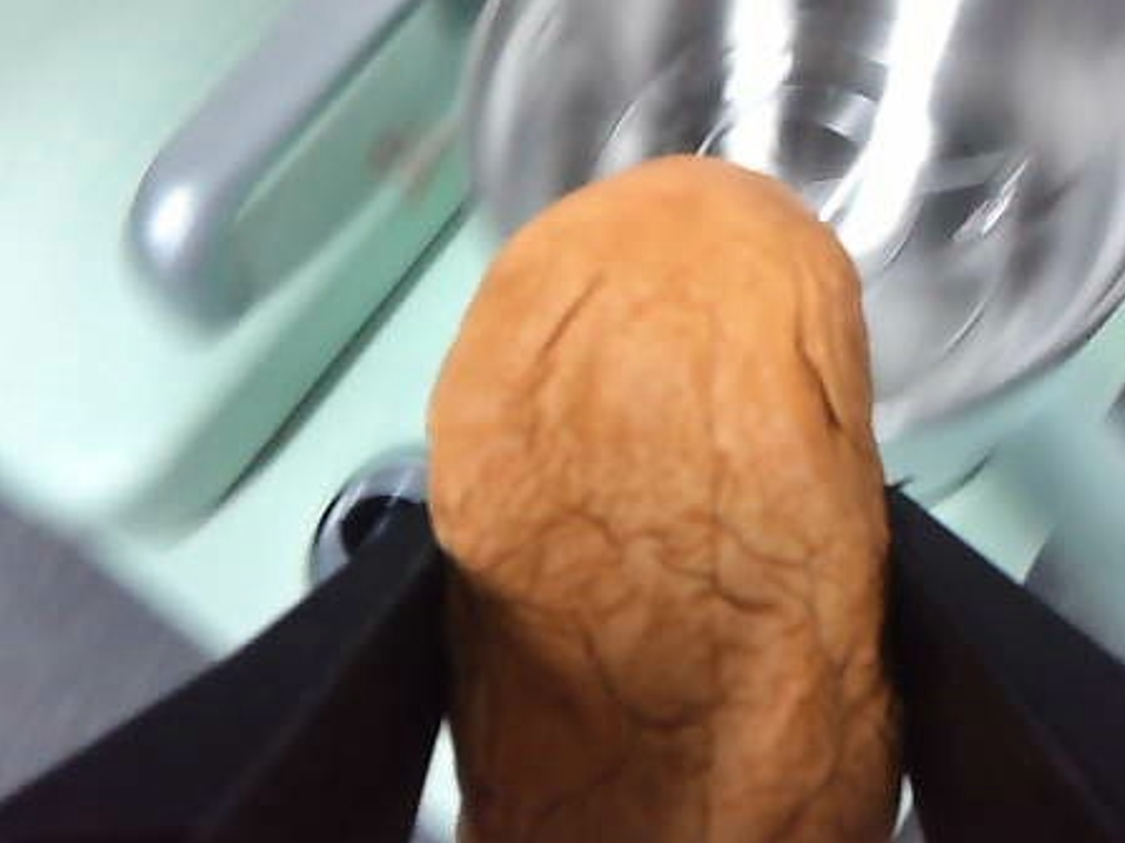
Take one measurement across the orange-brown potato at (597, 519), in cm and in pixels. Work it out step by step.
True size: about 4.3 cm
Endpoints: (435, 528), (885, 505)
Size in the image = sqrt((885 - 435)^2 + (528 - 505)^2) = 451 px
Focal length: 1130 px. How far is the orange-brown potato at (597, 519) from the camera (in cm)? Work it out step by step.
Depth = focal length * true size / size in the image = 1130 * 4.3 / 451 = 10.8 cm
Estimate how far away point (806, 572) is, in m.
0.10
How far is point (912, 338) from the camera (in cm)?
25.8
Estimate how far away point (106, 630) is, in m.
0.34
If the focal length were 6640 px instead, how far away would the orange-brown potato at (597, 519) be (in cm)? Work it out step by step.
Depth = focal length * true size / size in the image = 6640 * 4.3 / 451 = 63.3 cm
